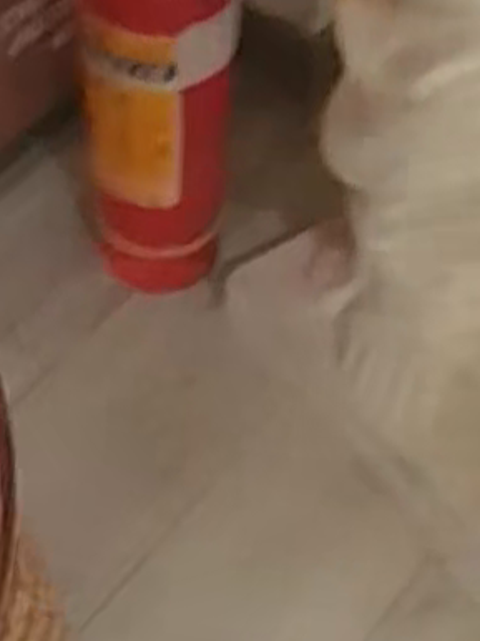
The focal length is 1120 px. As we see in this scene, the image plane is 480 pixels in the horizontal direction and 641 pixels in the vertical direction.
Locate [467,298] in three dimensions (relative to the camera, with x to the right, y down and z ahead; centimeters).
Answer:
(20.4, -1.9, 101.4)

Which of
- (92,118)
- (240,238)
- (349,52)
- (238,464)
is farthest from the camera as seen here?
(240,238)

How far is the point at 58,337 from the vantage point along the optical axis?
1.11 m

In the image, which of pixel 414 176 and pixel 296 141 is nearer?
pixel 414 176

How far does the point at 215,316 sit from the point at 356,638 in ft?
1.06

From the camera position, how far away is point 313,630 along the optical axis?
97.7cm

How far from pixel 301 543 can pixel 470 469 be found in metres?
0.17

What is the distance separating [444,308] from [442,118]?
0.987ft

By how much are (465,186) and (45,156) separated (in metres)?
0.43

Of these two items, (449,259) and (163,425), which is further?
(163,425)

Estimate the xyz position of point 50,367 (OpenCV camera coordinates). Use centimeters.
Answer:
(-18.8, 4.7, 110.5)

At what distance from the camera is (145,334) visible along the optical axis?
1085 millimetres

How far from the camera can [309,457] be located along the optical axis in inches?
40.02

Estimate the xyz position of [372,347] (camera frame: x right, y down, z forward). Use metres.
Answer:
(0.118, 0.025, 0.997)

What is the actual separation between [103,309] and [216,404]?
0.496 feet

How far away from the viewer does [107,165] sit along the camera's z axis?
0.98 m

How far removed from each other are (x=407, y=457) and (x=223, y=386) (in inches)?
7.36

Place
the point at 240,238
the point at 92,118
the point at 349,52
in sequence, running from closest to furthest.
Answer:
the point at 349,52 < the point at 92,118 < the point at 240,238

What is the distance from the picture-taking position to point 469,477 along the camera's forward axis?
38.42 inches

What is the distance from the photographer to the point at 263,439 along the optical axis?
3.393 ft

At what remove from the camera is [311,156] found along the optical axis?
1.04 meters

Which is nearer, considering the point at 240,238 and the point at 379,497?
the point at 379,497

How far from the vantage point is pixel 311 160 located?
1.04 metres
